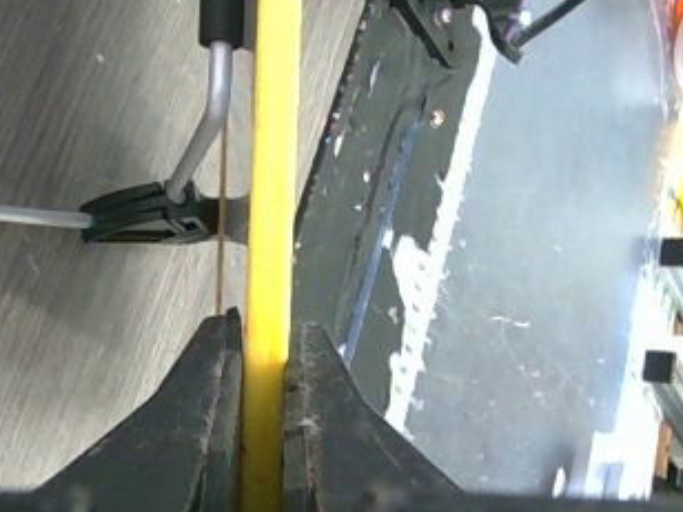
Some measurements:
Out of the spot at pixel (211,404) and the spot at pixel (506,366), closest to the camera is the spot at pixel (211,404).
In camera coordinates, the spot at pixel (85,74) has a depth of 32 centimeters.
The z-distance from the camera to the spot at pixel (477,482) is 58 centimeters.
